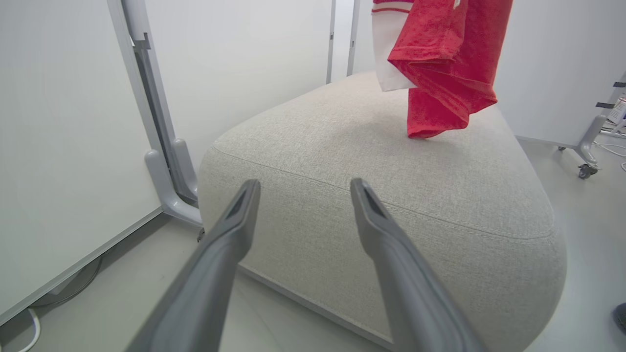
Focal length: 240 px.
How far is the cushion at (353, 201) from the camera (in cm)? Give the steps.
True span ≈ 51.0 cm
Endpoints: (203, 159), (566, 262)
Span in pixels = √((566 − 203)² + (262 − 159)²) = 377 px
Distance from the camera = focal length × true span ÷ span in pixels = 240 × 51.0 ÷ 377 = 32.5 cm
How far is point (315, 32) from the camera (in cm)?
118.2
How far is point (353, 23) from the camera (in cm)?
127.5
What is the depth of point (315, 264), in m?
0.346
